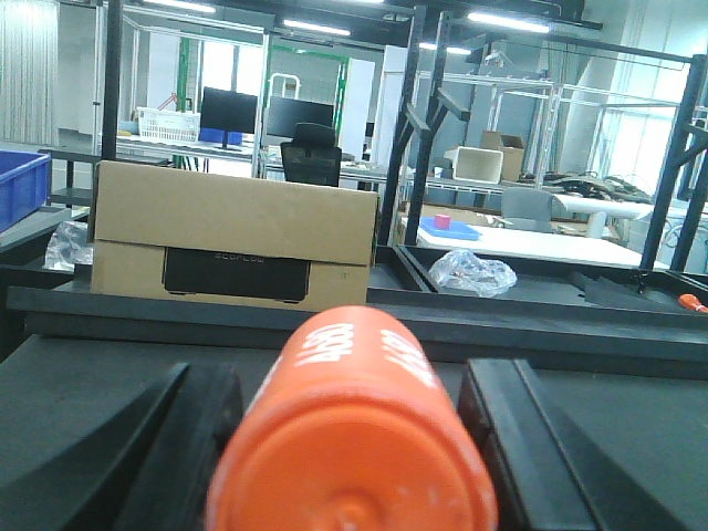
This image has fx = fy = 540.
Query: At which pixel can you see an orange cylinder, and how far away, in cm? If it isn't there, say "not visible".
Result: (355, 441), 8.1 centimetres
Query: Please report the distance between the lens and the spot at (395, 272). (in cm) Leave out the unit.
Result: 165.1
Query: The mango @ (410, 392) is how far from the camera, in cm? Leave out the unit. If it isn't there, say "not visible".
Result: not visible
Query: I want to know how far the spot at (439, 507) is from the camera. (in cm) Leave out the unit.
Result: 7.8
